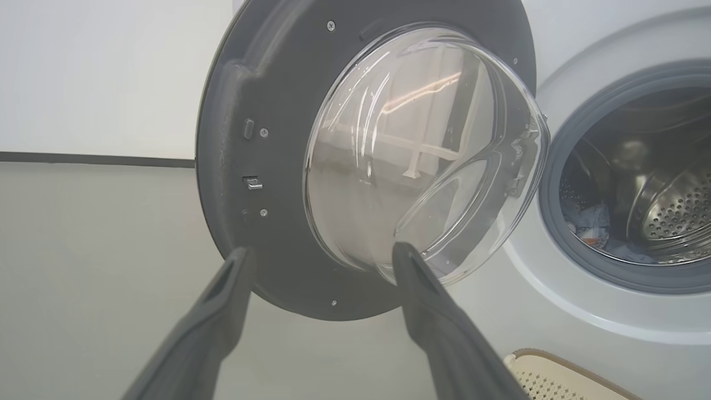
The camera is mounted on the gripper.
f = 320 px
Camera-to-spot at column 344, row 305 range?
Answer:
39.0 centimetres
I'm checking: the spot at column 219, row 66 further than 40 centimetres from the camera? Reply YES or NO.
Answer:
NO
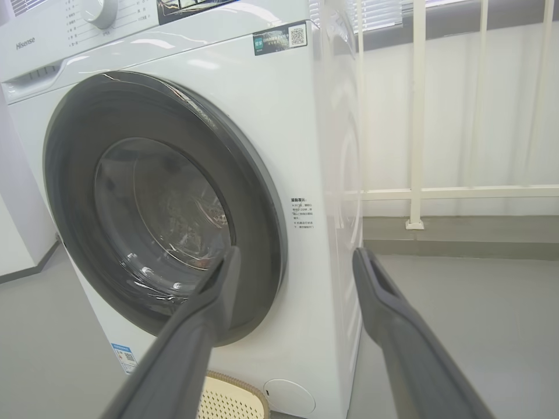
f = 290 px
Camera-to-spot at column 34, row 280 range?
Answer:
142.0 centimetres
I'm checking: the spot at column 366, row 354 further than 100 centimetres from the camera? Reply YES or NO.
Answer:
NO
